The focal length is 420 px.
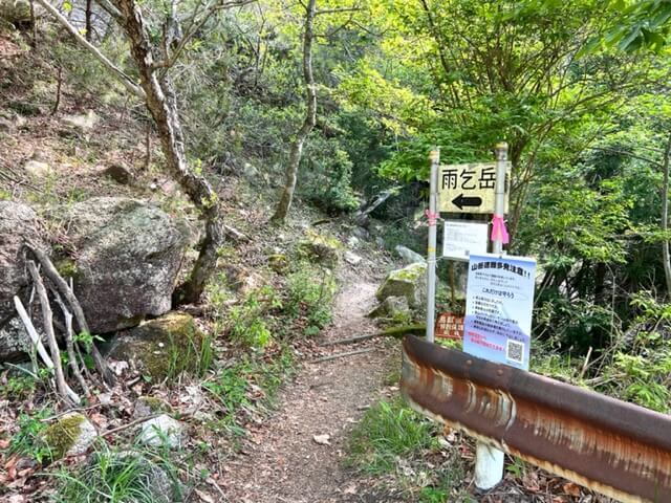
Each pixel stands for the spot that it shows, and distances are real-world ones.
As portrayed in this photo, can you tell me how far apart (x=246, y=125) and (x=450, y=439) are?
437 inches

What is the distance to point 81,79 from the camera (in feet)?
30.7

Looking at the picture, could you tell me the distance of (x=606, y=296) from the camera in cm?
887

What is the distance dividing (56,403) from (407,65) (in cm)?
676

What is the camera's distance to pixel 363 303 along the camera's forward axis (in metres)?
9.23

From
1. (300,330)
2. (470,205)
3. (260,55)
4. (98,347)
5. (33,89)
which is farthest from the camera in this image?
(260,55)

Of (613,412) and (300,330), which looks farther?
(300,330)

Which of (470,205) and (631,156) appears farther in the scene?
(631,156)

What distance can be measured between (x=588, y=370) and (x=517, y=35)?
411 centimetres

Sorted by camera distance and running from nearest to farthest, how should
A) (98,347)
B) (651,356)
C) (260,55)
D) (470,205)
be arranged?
(470,205) → (651,356) → (98,347) → (260,55)

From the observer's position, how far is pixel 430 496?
109 inches

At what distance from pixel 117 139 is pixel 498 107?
778 cm

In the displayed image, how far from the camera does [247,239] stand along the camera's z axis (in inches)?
359

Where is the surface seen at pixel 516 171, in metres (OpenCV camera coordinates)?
(2.67, -1.18, 6.27)

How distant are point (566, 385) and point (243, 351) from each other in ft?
12.3

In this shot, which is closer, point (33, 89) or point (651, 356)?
point (651, 356)

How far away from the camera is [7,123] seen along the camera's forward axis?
7484 mm

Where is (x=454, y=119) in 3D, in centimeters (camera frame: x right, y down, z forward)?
(161, -178, 575)

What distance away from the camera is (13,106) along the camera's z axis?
26.3 feet

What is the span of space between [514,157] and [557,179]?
7.22 ft

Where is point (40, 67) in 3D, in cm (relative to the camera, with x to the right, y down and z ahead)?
(-614, -383, 883)

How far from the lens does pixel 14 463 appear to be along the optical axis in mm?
2863

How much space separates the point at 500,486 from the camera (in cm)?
280
